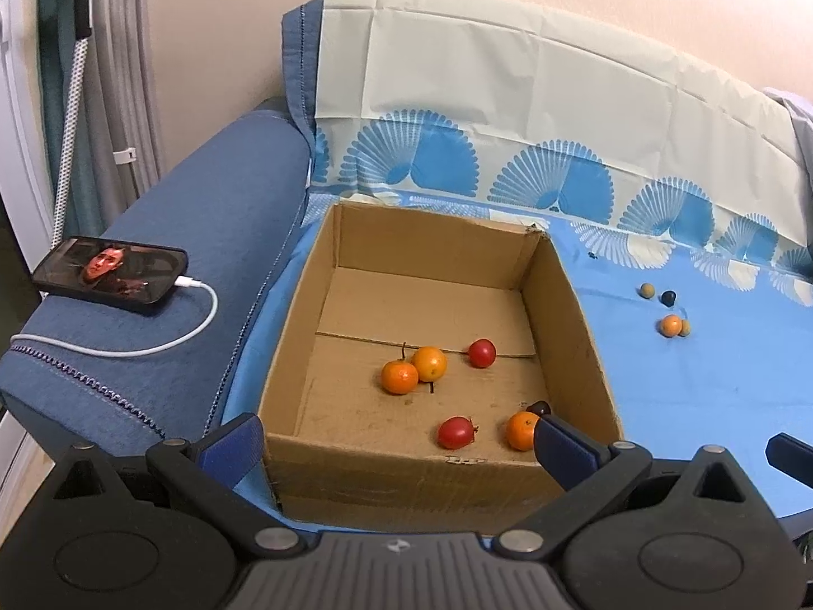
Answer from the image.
In the comparison between the small orange fruit at column 398, row 376 and the brown cardboard box at column 355, row 454, the closer to the camera is the brown cardboard box.
The width of the small orange fruit at column 398, row 376 is 3.8cm.
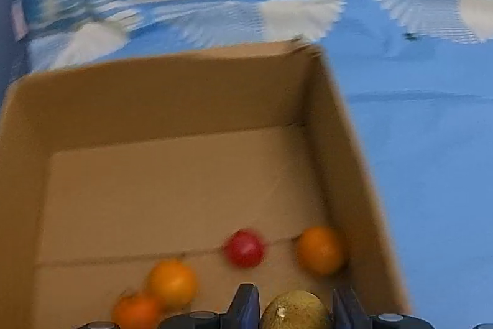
In the comparison between the cardboard box at column 115, row 168 and the round yellow-green fruit at column 294, row 328, the closer to the camera is the round yellow-green fruit.
The width of the red fruit at column 242, row 249 is 3.2cm.
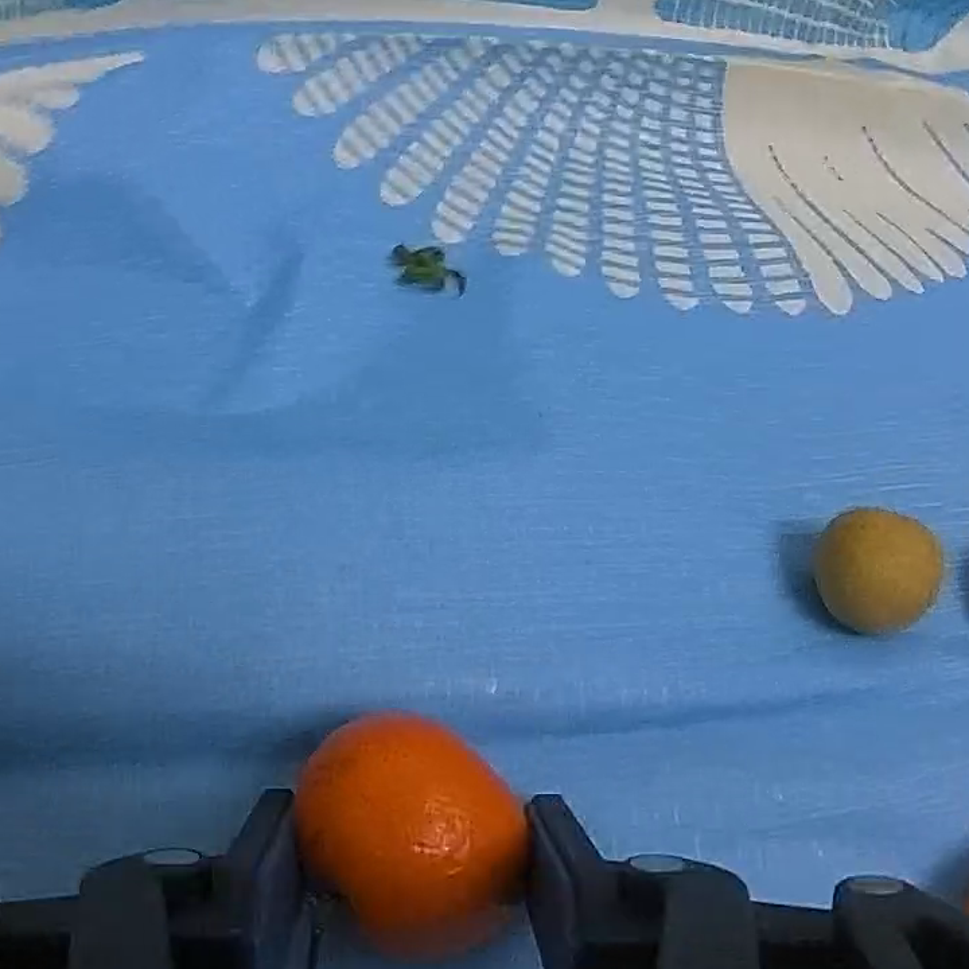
The width of the big orange at column 404, row 818 is 3.6cm.
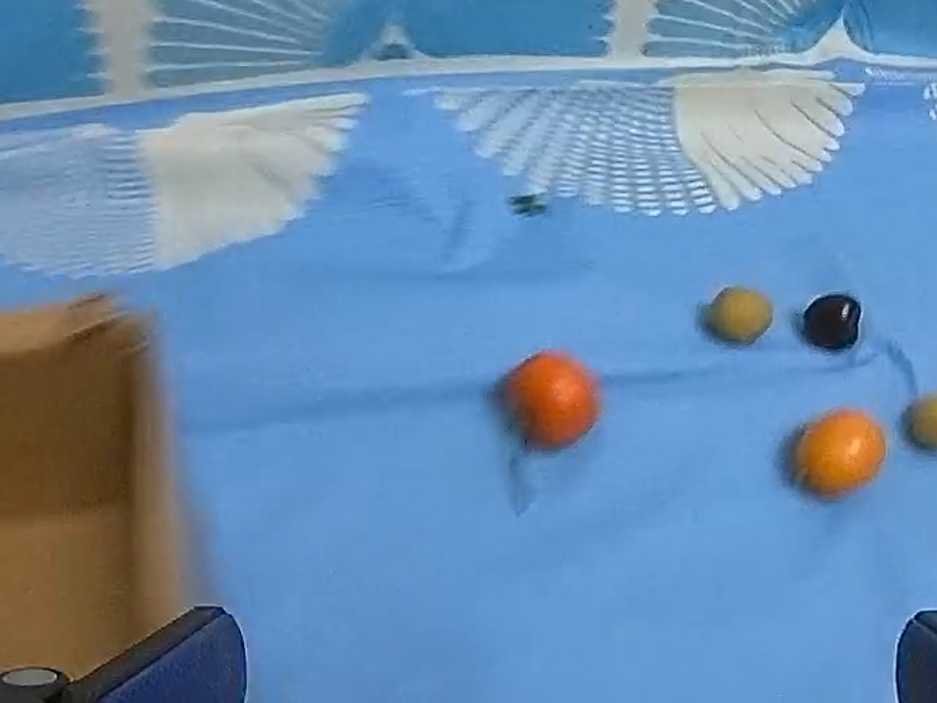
The width of the round orange citrus fruit at column 548, row 390 is 3.6cm.
